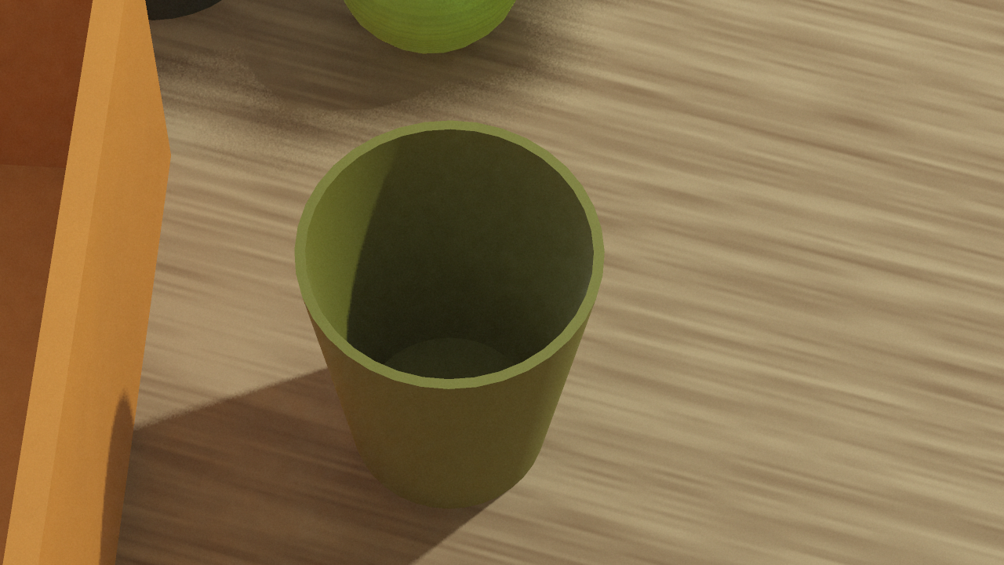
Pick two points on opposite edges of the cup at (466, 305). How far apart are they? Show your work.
Actual size: about 8.3 cm
Edge pixels: (324, 357), (603, 256)
Size in pixels = sqrt((603 - 324)^2 + (357 - 256)^2) = 297 px
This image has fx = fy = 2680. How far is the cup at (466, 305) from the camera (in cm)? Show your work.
Depth = focal length * actual size / size in pixels = 2680 * 8.3 / 297 = 74.9 cm
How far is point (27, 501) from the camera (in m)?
0.690
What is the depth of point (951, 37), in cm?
91.3
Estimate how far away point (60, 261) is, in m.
0.725
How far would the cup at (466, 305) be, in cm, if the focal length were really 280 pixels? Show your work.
Depth = focal length * actual size / size in pixels = 280 * 8.3 / 297 = 7.8 cm
